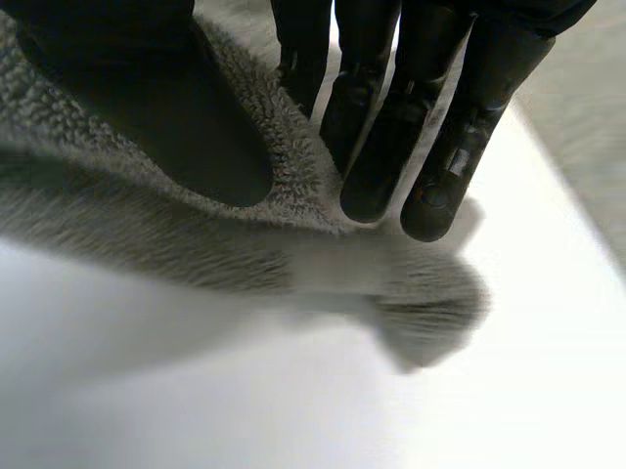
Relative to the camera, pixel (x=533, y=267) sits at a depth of 43.5 centimeters.
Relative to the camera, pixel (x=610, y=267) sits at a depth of 52.7 centimeters.
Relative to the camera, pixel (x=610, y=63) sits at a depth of 54.7 centimeters.
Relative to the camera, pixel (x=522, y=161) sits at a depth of 54.0 centimeters.
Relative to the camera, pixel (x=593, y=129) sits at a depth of 56.2 centimeters.
